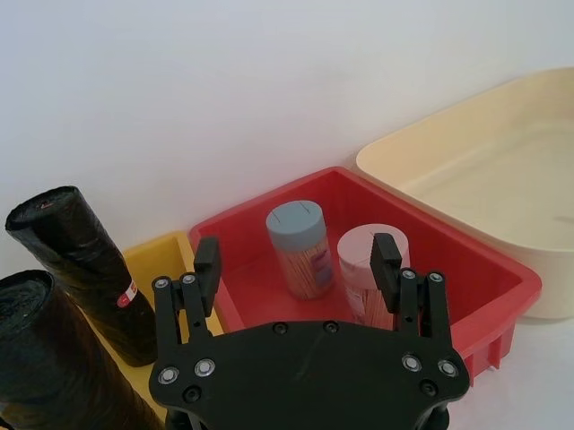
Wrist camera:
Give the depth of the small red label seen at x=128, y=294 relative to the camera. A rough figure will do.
Estimated at 266 mm.
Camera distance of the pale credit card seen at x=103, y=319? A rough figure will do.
I don't see a pale credit card.
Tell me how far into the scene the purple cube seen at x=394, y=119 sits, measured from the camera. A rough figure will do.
I can't see the purple cube here.
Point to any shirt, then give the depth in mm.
I don't see the shirt anywhere in the frame.
